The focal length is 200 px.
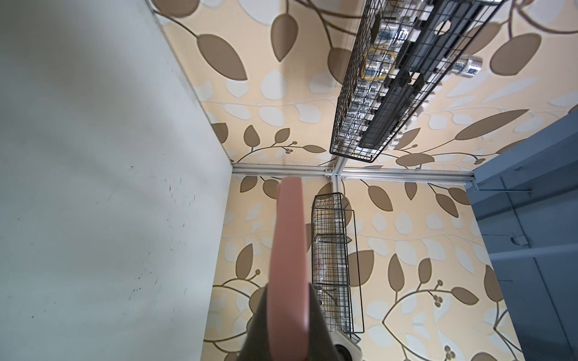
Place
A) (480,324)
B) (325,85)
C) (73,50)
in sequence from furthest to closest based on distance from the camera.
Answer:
(480,324)
(325,85)
(73,50)

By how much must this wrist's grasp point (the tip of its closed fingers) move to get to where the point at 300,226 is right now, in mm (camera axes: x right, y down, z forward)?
(5, -35, -20)

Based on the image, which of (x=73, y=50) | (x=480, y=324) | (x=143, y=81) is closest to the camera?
(x=73, y=50)

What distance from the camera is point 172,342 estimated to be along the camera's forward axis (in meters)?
0.407

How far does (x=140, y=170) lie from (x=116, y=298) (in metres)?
0.168

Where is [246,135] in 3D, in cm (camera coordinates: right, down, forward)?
(-13.7, -13.6, 65.3)

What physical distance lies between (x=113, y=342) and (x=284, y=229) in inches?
14.13

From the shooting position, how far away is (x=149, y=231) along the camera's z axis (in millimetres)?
332

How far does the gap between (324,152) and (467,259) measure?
0.610 m

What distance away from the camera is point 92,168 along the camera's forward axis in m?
0.235

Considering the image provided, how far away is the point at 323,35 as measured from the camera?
0.377 m

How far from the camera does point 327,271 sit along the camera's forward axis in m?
0.642

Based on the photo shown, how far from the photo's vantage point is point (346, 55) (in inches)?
16.11

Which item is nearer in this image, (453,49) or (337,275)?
(453,49)

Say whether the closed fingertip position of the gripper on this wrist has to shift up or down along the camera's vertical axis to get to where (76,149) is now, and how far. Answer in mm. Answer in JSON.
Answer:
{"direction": "up", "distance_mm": 83}

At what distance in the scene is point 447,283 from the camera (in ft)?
2.192

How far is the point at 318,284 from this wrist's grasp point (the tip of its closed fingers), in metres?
0.521

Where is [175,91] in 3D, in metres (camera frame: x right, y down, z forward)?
(-0.221, -0.164, 0.395)

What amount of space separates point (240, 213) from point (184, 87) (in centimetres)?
45.8

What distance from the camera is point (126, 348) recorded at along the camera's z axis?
0.953 feet

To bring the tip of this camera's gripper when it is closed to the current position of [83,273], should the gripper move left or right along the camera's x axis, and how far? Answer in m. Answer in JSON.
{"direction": "left", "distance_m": 0.232}

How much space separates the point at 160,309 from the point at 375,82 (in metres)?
0.497

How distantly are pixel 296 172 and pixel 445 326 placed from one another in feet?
2.198

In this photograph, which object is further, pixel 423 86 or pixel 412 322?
pixel 412 322

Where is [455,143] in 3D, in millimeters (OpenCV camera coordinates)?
(536, -112, 643)

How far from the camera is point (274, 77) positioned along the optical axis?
463 mm

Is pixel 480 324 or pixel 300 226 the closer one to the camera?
pixel 300 226
